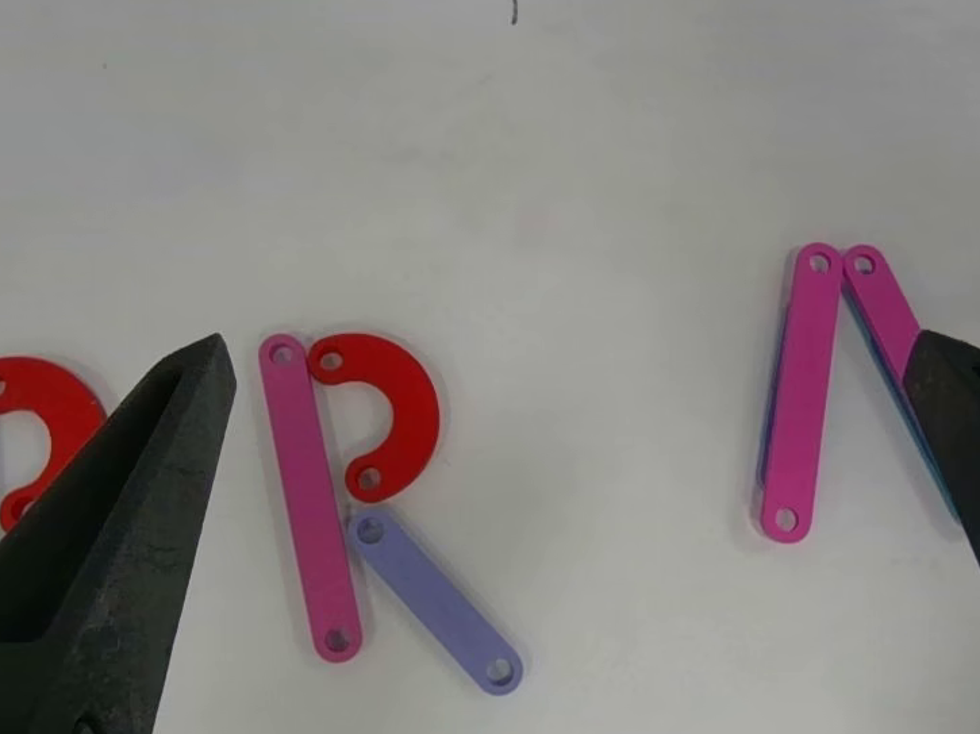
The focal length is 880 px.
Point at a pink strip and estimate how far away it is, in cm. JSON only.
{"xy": [304, 469], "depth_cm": 33.8}
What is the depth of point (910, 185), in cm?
41.0
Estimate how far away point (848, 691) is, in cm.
33.6
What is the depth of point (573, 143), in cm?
39.9
